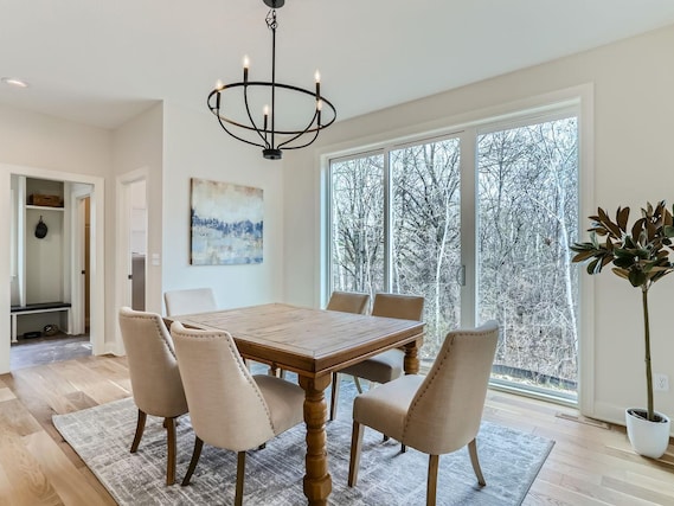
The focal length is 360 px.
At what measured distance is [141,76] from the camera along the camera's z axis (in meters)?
3.21

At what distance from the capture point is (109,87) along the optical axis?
3.43 metres

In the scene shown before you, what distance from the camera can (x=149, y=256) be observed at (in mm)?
3898

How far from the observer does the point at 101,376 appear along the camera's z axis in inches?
145

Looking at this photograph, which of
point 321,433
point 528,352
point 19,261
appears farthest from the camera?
point 19,261

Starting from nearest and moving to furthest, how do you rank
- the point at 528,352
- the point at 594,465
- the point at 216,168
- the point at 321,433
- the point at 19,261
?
the point at 321,433
the point at 594,465
the point at 528,352
the point at 216,168
the point at 19,261

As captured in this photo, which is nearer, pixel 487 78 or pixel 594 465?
pixel 594 465

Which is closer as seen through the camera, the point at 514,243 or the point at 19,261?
the point at 514,243

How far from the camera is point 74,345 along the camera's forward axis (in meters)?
4.90

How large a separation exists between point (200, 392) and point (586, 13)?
10.3ft

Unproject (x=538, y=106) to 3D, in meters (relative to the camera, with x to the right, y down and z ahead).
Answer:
(1.64, -1.20, 2.89)

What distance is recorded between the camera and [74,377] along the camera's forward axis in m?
3.65

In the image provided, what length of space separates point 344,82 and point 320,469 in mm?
3001

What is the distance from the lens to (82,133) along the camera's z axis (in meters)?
4.41

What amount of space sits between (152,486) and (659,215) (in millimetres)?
3173

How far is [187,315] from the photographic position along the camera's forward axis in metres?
2.64

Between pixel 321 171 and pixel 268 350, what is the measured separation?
10.2ft

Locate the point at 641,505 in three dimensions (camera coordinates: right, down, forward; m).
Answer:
(1.49, 1.23, 1.71)

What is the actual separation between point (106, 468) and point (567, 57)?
4.15 metres

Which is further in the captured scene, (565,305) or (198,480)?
(565,305)

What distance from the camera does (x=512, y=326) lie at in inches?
123

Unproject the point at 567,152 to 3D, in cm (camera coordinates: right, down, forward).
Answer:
(186, -81, 285)

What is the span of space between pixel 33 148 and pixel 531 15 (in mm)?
4892
